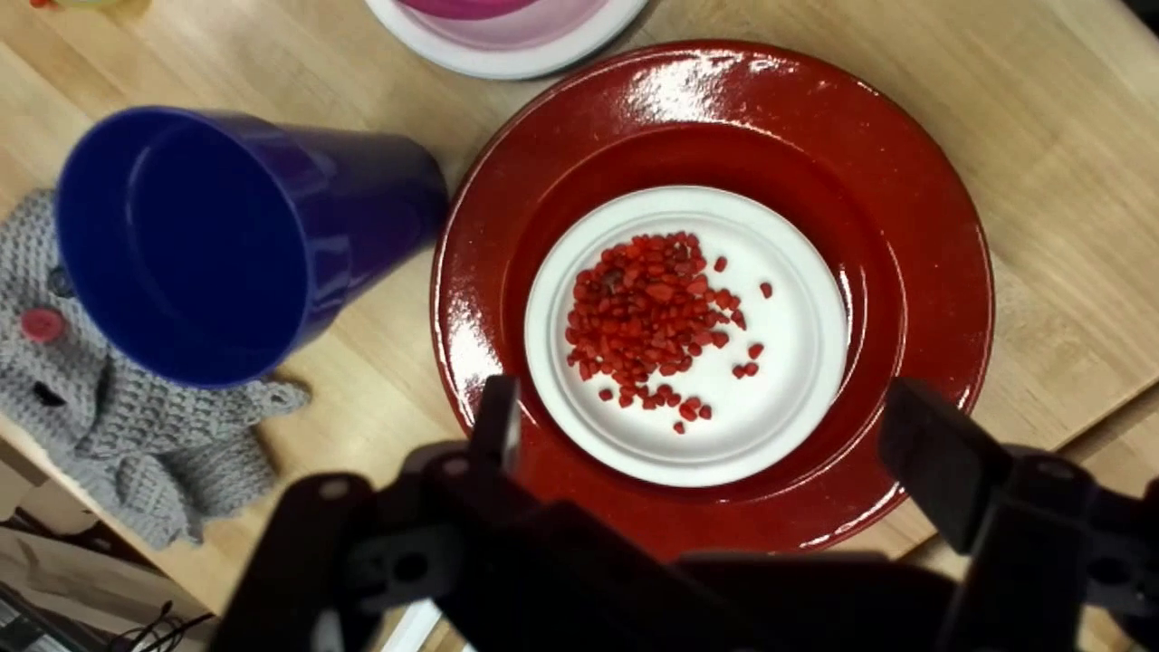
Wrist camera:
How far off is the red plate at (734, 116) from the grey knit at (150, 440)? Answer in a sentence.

Taking depth into account, the grey knit at (150, 440) and the red plate at (734, 116) are 35.4 cm apart.

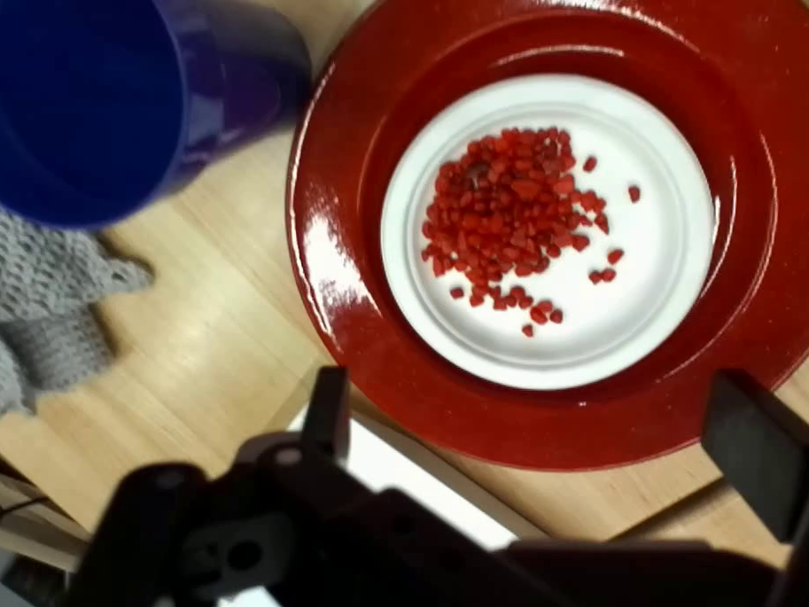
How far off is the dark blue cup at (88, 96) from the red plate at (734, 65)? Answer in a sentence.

Taking depth into account, the red plate at (734, 65) and the dark blue cup at (88, 96) are 25.5 cm apart.

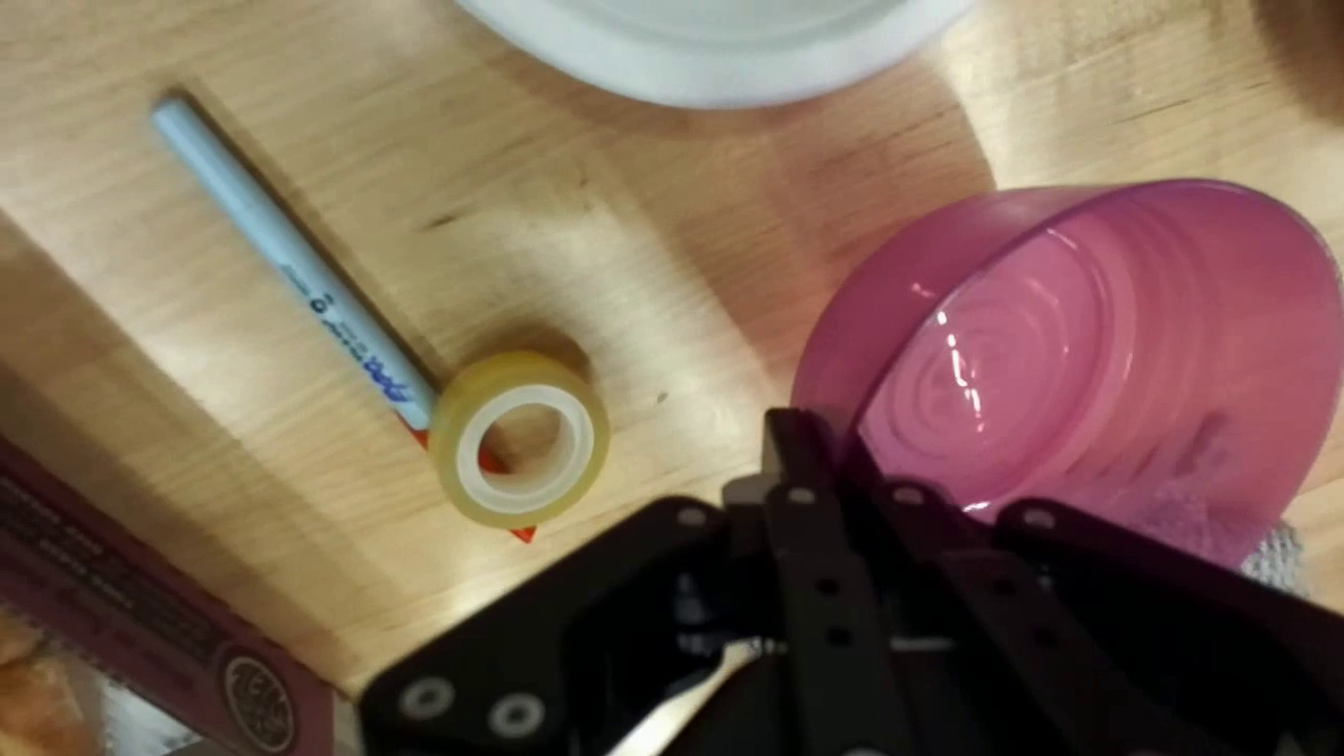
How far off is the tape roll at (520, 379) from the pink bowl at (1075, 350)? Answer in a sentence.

Taking depth into account, the pink bowl at (1075, 350) and the tape roll at (520, 379) are 14.3 cm apart.

